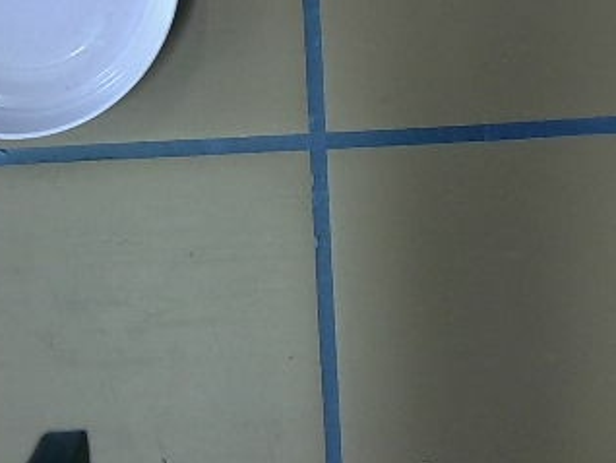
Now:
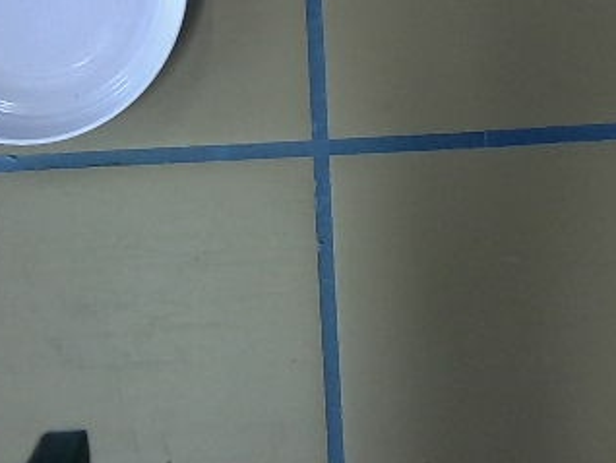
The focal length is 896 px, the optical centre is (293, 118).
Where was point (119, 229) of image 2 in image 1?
[111, 224]
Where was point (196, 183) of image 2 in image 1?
[190, 177]
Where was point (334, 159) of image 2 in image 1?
[331, 154]
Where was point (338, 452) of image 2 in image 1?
[335, 450]
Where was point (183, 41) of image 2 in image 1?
[175, 32]
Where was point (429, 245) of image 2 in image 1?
[428, 240]
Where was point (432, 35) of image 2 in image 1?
[433, 26]
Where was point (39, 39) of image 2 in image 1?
[28, 30]
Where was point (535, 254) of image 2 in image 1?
[537, 250]
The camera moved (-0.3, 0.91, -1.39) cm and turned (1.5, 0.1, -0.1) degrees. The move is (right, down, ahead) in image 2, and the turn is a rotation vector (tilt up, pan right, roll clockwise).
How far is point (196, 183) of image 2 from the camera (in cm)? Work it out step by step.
Match in image 1: (190, 177)
Lens distortion: small
Without the rotation = (190, 177) rotated by (-1.5, -0.1, 0.1) degrees = (188, 200)
Shift in y = 200 − 183 = 17 px
Pixels from centre = 200 − 118 = 82 px
Depth = (focal length × move down − pixels from centre × move ahead) ÷ shift = (896 × 0.91 − 82 × (-1.39)) ÷ 17 = (815.36 − (-113.98)) ÷ 17 = 929.34 ÷ 17 = 54.7 cm
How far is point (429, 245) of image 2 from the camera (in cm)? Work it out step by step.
Match in image 1: (428, 240)
Lens distortion: small
Without the rotation = (428, 240) rotated by (-1.5, -0.1, 0.1) degrees = (427, 264)
Shift in y = 264 − 245 = 19 px
Pixels from centre = 264 − 118 = 146 px
Depth = (focal length × move down − pixels from centre × move ahead) ÷ shift = (896 × 0.91 − 146 × (-1.39)) ÷ 19 = (815.36 − (-202.94)) ÷ 19 = 1018.3 ÷ 19 = 53.6 cm
